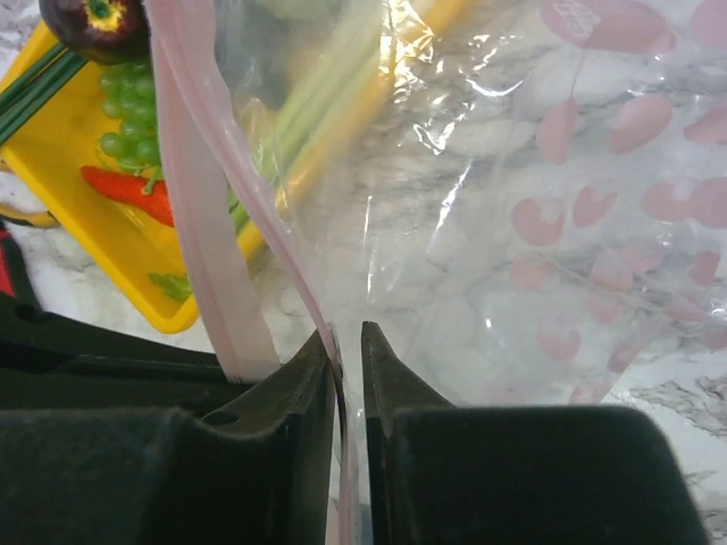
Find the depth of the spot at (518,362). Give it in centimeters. 32.6 cm
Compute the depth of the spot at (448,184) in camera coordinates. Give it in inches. 13.2 in
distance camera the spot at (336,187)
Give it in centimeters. 35.3 cm
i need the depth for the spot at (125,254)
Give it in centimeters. 34.8 cm
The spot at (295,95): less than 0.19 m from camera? No
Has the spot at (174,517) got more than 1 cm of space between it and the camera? Yes
